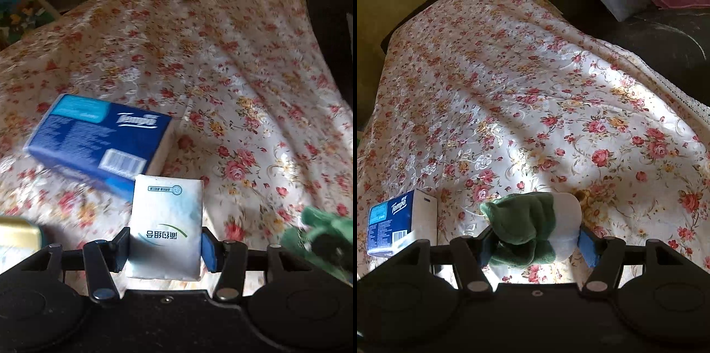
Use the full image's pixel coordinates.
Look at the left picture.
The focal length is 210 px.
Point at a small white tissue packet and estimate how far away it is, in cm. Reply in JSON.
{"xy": [166, 230], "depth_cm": 13.4}
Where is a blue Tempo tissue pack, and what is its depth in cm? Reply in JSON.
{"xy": [101, 143], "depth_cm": 19.6}
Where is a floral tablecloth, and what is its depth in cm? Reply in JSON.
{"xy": [248, 98], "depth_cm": 30.9}
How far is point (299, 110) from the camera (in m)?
0.32
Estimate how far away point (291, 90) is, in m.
0.35
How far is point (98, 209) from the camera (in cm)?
22.9
